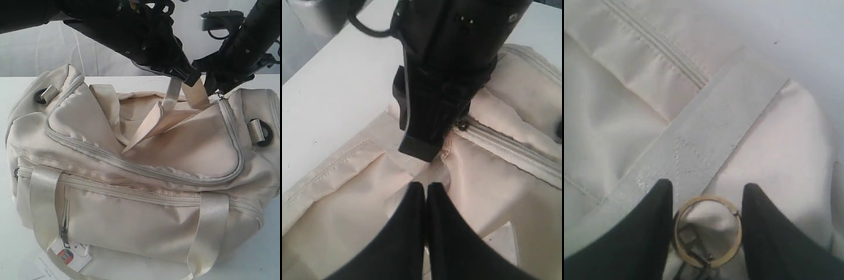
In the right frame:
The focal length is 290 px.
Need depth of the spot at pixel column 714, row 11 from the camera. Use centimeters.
26.1 cm
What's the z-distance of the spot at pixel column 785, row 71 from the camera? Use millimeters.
256 mm
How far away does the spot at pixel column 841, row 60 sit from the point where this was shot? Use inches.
9.9 in
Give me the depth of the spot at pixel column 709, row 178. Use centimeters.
16.9 cm
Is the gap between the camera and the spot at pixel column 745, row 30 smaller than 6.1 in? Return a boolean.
False
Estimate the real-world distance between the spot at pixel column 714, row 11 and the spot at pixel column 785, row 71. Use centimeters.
8.5 cm
